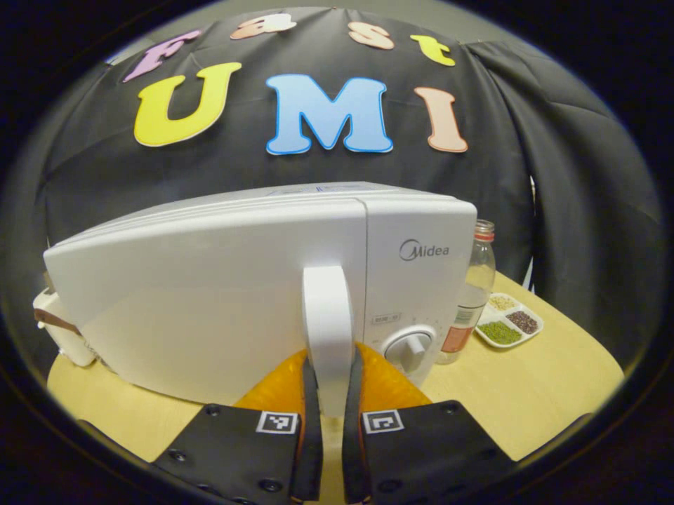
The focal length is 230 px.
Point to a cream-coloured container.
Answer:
(59, 330)

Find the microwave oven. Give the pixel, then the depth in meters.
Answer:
(261, 280), 0.129 meters

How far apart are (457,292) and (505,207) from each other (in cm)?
83.9

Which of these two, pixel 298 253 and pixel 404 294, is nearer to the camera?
pixel 298 253

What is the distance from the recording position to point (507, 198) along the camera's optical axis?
68.8 cm

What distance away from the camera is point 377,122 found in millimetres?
580

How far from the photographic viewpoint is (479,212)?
714 millimetres

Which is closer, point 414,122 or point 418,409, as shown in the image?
point 418,409

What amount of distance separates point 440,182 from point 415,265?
0.67 meters

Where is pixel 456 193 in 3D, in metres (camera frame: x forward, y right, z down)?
(0.689, 0.425, -0.240)

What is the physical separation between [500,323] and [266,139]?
762 millimetres

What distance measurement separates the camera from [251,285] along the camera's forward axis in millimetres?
129

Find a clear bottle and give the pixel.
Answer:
(470, 294)

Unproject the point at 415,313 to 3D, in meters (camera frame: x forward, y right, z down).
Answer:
(0.155, 0.059, 0.052)

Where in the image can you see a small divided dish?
[509,324]

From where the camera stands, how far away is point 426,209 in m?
0.13

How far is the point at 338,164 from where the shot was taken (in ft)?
1.99

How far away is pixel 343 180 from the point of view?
24.57 inches

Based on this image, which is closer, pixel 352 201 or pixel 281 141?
pixel 352 201

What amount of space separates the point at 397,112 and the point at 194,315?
79.0 centimetres

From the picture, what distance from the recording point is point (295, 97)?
504 mm
